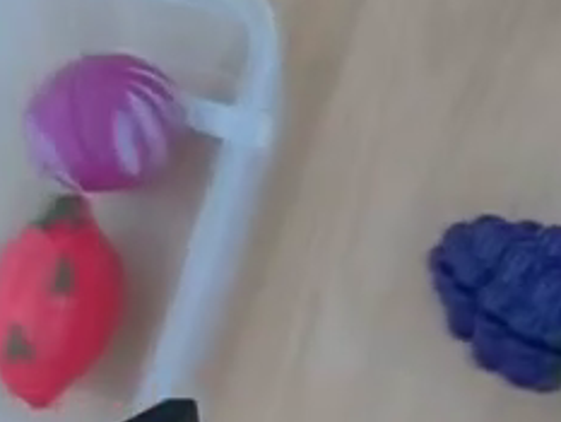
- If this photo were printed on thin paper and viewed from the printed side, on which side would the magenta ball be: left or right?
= left
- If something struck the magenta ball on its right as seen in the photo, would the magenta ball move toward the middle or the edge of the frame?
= the edge
